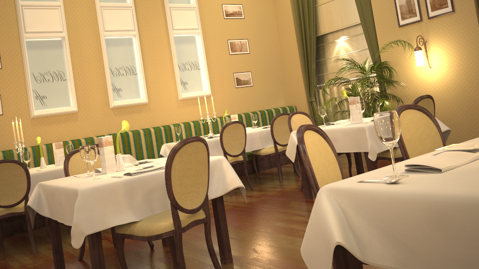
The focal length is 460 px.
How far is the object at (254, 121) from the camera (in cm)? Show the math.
Opposite edges: (254, 114), (254, 129)
True span: about 21.4 cm
Apparent span = 129 - 114 = 15 px
Depth = focal length * true span / apparent span = 460 * 21.4 / 15 = 656.3 cm
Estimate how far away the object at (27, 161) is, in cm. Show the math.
Opposite edges: (31, 153), (27, 168)
True span: about 17.3 cm
Apparent span = sqrt((31 - 27)^2 + (168 - 153)^2) = 16 px
Depth = focal length * true span / apparent span = 460 * 17.3 / 16 = 497.4 cm
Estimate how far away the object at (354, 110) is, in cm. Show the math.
Opposite edges: (354, 96), (357, 123)
True span: about 28.4 cm
Apparent span = sqrt((357 - 354)^2 + (123 - 96)^2) = 27 px
Depth = focal length * true span / apparent span = 460 * 28.4 / 27 = 483.9 cm
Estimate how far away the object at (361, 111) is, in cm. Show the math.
Opposite edges: (362, 100), (362, 123)
True span: about 23.4 cm
Apparent span = 123 - 100 = 23 px
Depth = focal length * true span / apparent span = 460 * 23.4 / 23 = 468.0 cm
